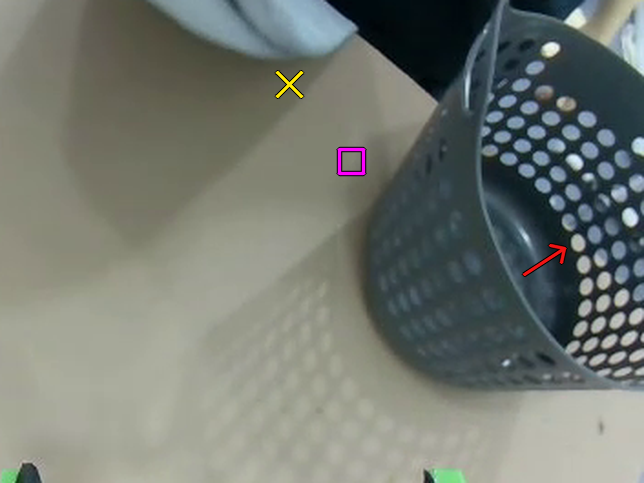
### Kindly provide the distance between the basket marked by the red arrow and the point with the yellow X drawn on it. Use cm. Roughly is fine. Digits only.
28

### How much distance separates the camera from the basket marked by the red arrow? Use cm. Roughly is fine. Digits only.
57

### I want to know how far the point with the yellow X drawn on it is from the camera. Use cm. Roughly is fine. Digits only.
56

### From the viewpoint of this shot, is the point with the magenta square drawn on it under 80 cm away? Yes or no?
Yes.

